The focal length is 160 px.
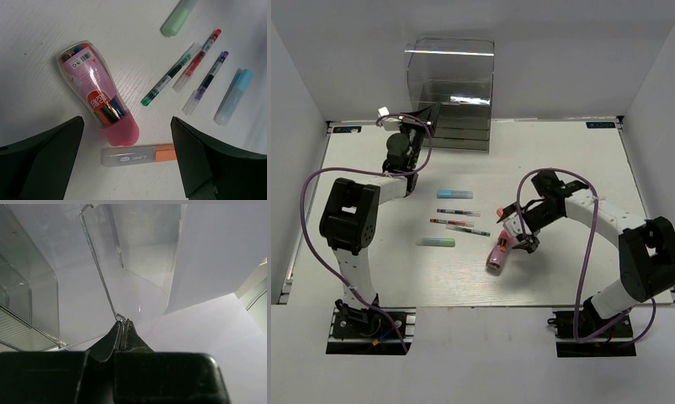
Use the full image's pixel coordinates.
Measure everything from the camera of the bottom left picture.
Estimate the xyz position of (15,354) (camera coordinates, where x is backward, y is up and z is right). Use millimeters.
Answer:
(-34, -10, -24)

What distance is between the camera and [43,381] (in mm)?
31

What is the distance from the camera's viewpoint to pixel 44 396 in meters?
0.03

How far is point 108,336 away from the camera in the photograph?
0.10m

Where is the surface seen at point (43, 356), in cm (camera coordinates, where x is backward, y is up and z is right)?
(-3.4, -1.1, -1.8)

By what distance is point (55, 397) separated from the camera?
1.14 inches

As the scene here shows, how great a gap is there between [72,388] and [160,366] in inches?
0.68

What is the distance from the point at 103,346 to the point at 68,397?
5.7 centimetres

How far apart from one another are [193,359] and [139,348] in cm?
5.1

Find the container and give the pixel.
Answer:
(98, 266)

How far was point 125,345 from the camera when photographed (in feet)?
0.29

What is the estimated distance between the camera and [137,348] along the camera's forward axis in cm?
8.3

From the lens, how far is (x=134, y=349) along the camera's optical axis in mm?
82

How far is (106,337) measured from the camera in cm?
10.1
